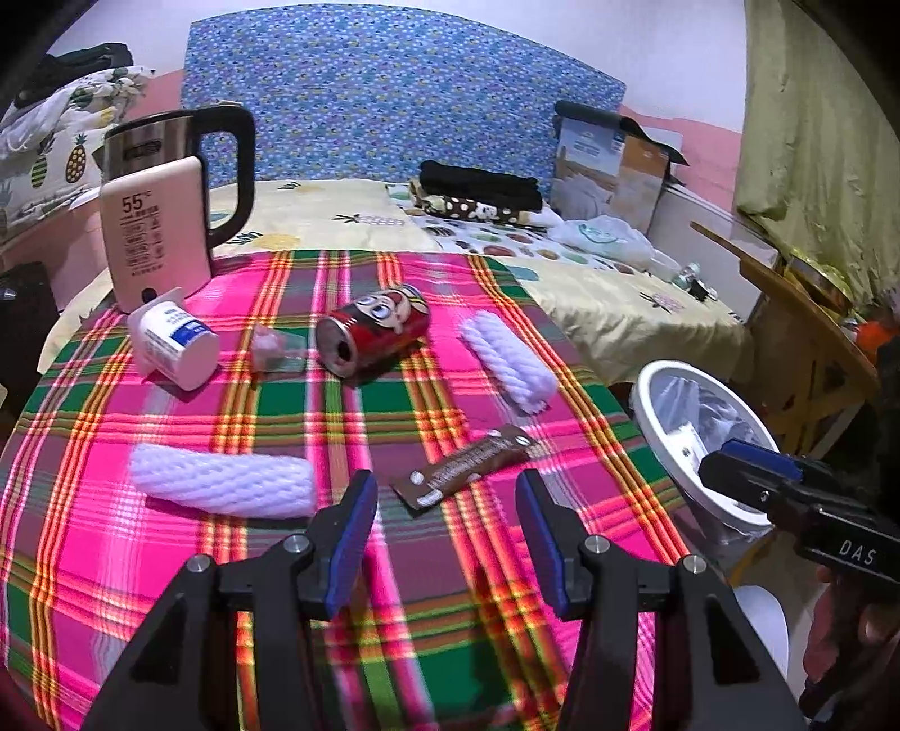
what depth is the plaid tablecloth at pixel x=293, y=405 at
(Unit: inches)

The plaid tablecloth at pixel x=293, y=405 sits about 8.7 inches away.

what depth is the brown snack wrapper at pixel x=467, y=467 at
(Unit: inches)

The brown snack wrapper at pixel x=467, y=467 sits about 7.9 inches away.

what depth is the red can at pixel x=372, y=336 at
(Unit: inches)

The red can at pixel x=372, y=336 sits about 9.2 inches away.

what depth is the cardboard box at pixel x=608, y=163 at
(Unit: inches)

The cardboard box at pixel x=608, y=163 sits about 38.5 inches away.

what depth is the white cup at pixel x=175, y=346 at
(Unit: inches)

The white cup at pixel x=175, y=346 sits about 7.1 inches away.

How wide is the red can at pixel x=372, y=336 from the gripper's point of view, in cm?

4.7 centimeters wide.

